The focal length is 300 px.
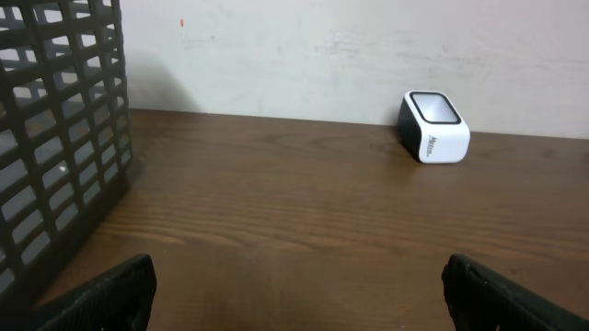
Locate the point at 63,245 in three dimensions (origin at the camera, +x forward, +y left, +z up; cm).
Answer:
(27.3, 21.6, -7.3)

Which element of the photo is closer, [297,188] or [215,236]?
[215,236]

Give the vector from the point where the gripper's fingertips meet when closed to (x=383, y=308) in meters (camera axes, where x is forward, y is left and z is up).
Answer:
(0.174, -0.079, -0.095)

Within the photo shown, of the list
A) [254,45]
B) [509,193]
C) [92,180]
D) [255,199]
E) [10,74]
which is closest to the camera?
[10,74]

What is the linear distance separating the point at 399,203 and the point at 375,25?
326 mm

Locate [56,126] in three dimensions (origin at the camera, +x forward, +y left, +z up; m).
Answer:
(0.232, 0.189, 0.031)

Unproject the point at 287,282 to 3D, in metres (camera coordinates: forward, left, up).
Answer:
(0.286, 0.009, -0.112)

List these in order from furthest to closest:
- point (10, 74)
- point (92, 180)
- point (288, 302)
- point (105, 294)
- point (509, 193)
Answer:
1. point (509, 193)
2. point (92, 180)
3. point (288, 302)
4. point (10, 74)
5. point (105, 294)

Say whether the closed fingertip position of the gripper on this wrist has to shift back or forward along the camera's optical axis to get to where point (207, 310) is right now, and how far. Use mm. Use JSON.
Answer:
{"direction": "forward", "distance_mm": 162}

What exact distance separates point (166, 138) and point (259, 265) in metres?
0.323

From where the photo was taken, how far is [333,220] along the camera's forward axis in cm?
36.6

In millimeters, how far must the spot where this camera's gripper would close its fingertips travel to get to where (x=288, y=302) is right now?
195

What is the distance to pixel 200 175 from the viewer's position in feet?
1.405

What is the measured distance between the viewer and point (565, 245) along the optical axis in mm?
353

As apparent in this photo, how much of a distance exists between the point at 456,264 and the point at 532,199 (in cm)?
45.5

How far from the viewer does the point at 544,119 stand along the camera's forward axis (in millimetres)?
616

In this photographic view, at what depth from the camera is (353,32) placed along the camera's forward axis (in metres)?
0.534

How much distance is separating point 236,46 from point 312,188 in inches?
12.47

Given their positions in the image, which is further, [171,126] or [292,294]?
[171,126]

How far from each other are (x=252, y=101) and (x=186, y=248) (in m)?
0.368

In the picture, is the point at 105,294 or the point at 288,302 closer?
the point at 105,294

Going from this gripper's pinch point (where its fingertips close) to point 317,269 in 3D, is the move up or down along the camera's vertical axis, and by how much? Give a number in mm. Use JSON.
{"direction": "down", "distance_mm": 71}

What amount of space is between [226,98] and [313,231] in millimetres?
371

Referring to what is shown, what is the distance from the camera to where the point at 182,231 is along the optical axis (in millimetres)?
333

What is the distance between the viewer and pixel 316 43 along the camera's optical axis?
1.790 feet

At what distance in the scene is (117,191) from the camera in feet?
1.184

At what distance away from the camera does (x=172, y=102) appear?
612mm
